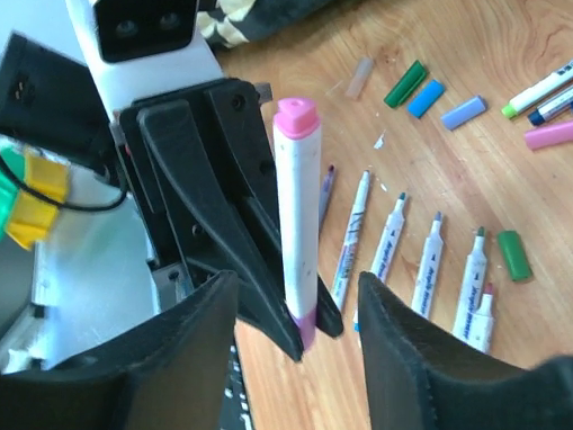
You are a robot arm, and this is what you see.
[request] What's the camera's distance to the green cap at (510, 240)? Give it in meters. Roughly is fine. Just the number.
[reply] 0.27
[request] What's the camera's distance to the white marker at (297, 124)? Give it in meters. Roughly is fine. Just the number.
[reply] 0.11
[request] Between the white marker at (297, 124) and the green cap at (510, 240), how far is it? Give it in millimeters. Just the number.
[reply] 203
